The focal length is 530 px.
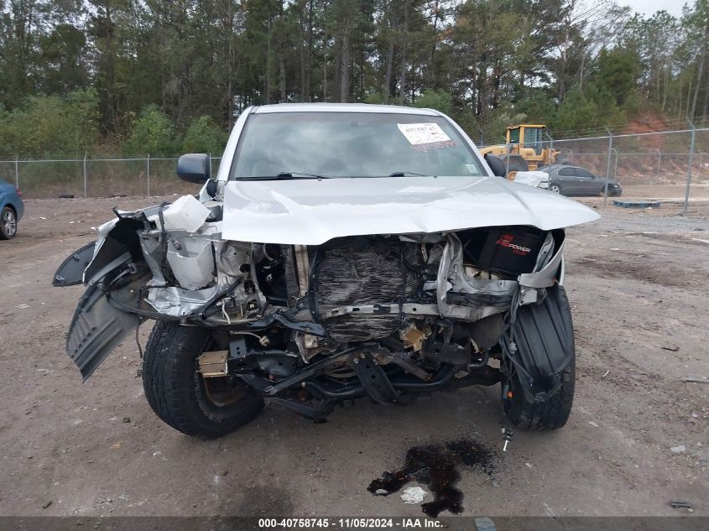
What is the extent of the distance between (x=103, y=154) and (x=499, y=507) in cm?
2997

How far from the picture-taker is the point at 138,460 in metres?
2.99

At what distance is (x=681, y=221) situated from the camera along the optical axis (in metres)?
12.9

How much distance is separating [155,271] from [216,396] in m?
0.91

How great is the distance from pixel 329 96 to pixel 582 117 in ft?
63.9

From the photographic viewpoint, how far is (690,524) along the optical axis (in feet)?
7.80

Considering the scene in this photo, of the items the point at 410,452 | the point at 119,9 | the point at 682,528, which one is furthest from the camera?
the point at 119,9

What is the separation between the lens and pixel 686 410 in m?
3.43

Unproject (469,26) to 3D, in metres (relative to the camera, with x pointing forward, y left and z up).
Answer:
(39.88, -8.70, 18.10)

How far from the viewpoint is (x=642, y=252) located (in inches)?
350

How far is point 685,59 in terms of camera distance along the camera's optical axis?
4900 cm

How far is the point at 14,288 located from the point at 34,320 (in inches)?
67.3

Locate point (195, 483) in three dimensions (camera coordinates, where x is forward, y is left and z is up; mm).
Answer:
(2766, 837, -1145)

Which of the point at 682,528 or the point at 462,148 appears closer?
the point at 682,528

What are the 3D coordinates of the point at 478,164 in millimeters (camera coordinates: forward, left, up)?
(3887, -916, 743)

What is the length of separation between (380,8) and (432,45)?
4.80 m

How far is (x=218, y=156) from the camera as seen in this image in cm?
2866

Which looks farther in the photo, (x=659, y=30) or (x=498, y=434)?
(x=659, y=30)

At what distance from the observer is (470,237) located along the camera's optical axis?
108 inches

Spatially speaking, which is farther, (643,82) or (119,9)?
(643,82)

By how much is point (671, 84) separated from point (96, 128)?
49808mm

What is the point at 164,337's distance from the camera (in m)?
2.82

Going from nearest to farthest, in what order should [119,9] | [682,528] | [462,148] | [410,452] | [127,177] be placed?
[682,528] → [410,452] → [462,148] → [127,177] → [119,9]
